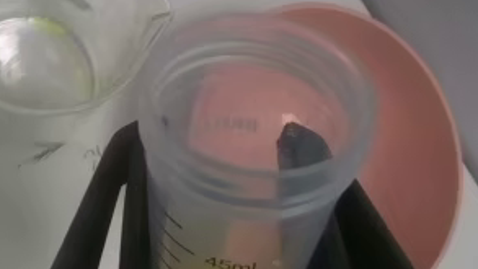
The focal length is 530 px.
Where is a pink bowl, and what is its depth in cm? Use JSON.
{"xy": [411, 173], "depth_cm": 28.7}
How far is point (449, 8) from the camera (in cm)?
30.4
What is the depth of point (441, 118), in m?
0.272
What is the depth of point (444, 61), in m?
0.327
